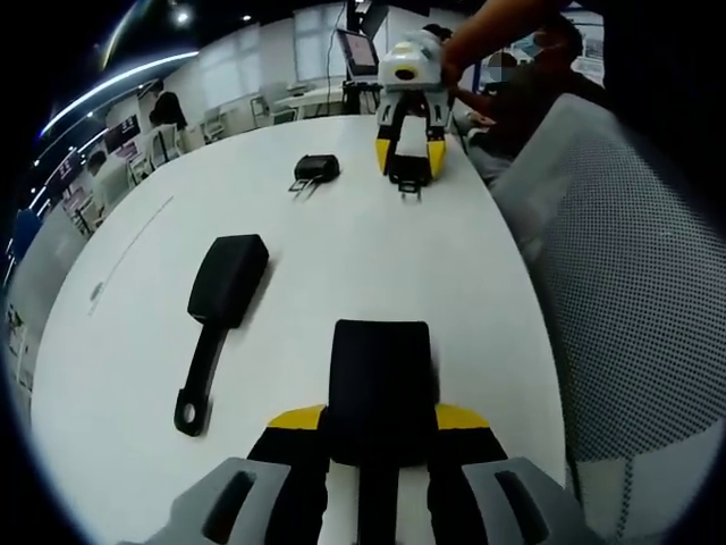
Now determine: the spot at <264, 248> or the spot at <202, 156>, which is farther from the camera?
Answer:
The spot at <202, 156>.
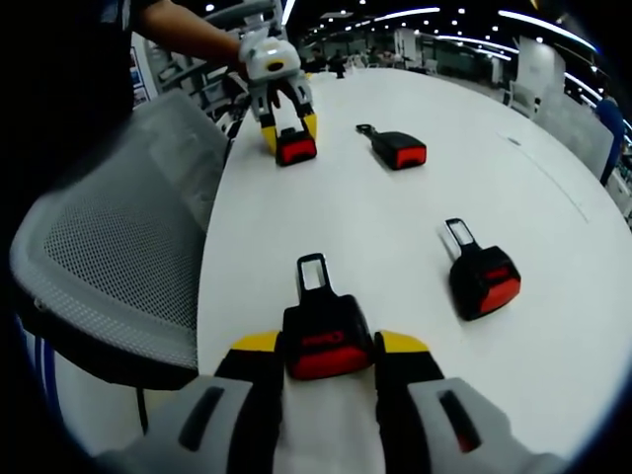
Now determine: the spot at <314, 368> or the spot at <144, 263>, which is farther from the camera?
Answer:
The spot at <144, 263>.
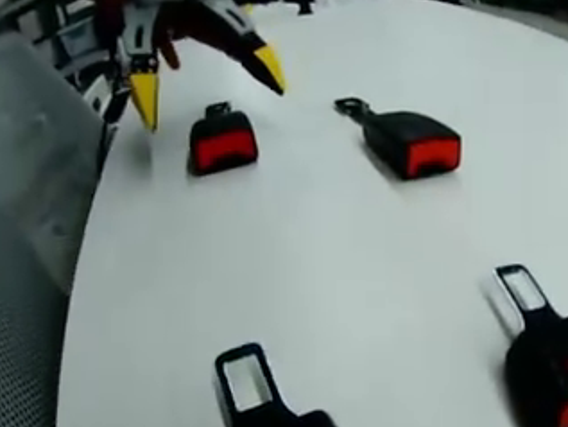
Now determine: the spot at <282, 273> or the spot at <81, 56>, which is farther from the camera?
Answer:
The spot at <81, 56>.
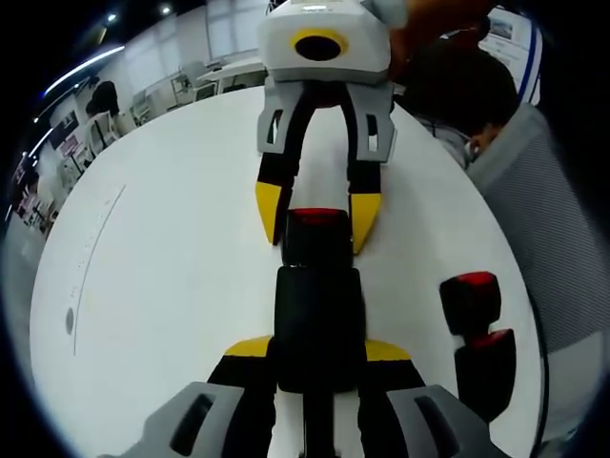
Now determine: the spot at <179, 182> or the spot at <144, 269>, which is farther from the camera?
Answer:
The spot at <179, 182>.
